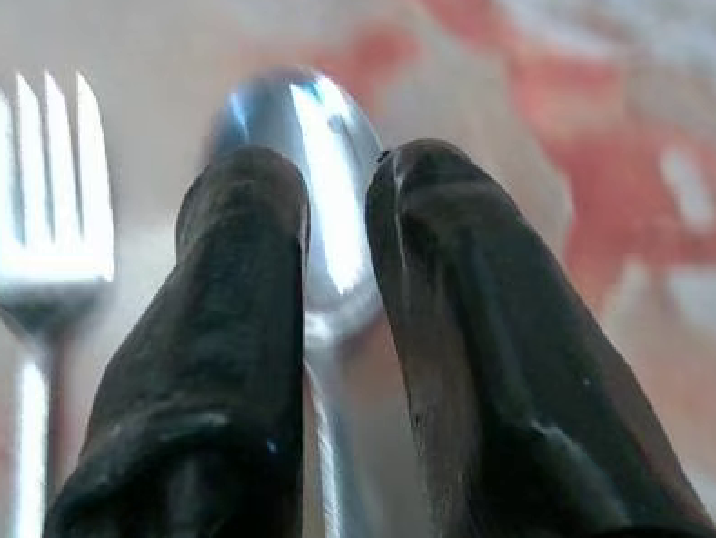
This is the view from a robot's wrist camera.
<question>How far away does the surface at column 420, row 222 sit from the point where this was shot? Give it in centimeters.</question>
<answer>8 cm</answer>
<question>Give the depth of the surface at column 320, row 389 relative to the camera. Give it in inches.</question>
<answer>5 in</answer>
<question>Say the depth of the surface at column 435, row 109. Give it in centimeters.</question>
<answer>20 cm</answer>
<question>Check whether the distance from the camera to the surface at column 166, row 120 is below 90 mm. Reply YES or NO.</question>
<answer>NO</answer>
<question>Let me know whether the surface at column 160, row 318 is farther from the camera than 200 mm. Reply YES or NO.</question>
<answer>NO</answer>
